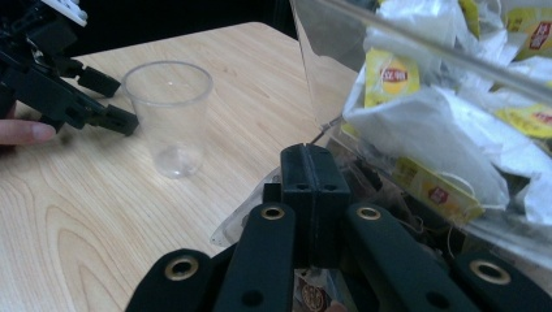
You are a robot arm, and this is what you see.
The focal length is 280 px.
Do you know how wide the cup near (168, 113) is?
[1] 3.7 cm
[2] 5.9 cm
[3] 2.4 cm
2

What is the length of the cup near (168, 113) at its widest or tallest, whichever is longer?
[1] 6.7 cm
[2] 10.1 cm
2

